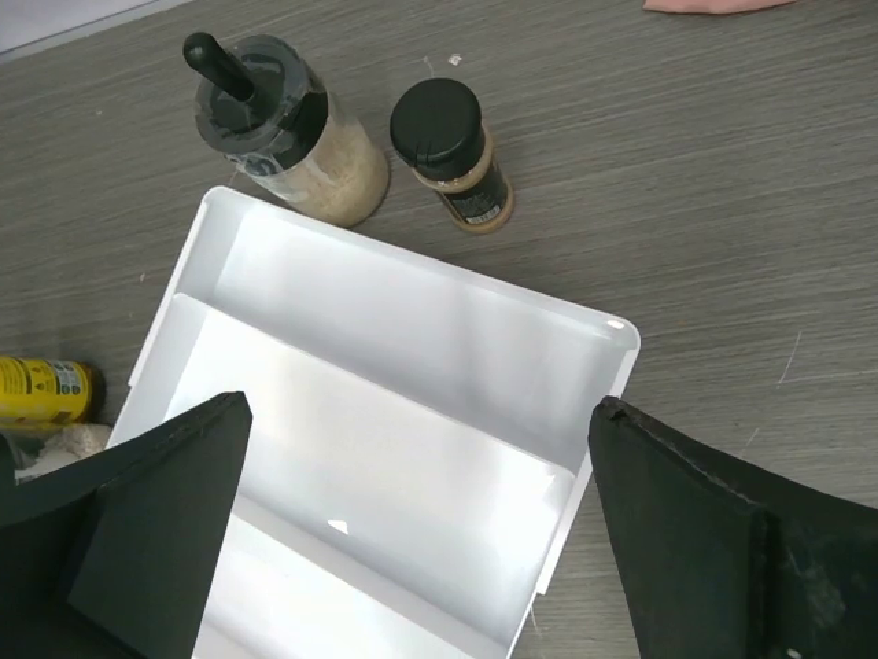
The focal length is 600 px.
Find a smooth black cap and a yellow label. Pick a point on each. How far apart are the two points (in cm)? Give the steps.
Smooth black cap: at (438, 136), depth ≈ 25.3 cm
Yellow label: at (14, 390), depth ≈ 35.2 cm
Difference across the image ≈ 27.8 cm
Depth difference = 35.2 - 25.3 = 9.9 cm
Total distance = √(difference across the image² + depth difference²) = √(27.8² + 9.9²) = 29.5 cm
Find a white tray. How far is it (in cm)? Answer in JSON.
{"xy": [425, 376], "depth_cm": 34.6}
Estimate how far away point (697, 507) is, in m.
0.09
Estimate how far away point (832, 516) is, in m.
0.07
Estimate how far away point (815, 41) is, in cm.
31.1
